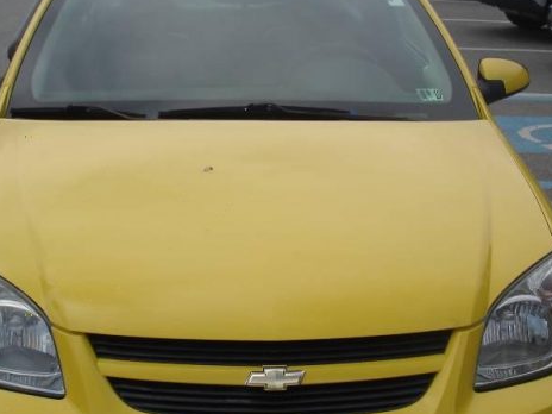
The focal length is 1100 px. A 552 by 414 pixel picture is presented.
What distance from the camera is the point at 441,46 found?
4202 millimetres

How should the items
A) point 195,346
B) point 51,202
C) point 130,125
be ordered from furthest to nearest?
point 130,125 → point 51,202 → point 195,346

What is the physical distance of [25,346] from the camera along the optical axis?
265cm

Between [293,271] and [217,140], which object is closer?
[293,271]

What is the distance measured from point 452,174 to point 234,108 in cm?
82

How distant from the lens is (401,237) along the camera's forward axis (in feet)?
9.53

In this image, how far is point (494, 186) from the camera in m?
3.29

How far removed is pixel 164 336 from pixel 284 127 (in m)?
1.23

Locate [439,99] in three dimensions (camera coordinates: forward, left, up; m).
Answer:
(3.94, -0.58, 0.38)

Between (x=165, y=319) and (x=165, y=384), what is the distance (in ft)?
0.50

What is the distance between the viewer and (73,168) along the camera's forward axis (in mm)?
3294

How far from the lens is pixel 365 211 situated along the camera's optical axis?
3033 millimetres

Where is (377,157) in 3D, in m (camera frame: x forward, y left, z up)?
(3.41, -0.31, 0.15)

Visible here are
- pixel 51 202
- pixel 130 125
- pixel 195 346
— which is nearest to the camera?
pixel 195 346

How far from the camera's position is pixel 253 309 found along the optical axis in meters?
2.60

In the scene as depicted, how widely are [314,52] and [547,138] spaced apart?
5.43 meters

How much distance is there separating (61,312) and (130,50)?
162 cm

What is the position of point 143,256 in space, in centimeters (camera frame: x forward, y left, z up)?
(278, 34, -12)

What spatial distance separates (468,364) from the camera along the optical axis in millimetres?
2646

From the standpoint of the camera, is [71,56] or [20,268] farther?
[71,56]

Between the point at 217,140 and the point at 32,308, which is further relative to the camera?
the point at 217,140

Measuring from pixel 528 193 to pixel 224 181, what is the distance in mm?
911

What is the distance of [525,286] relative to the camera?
2847 millimetres
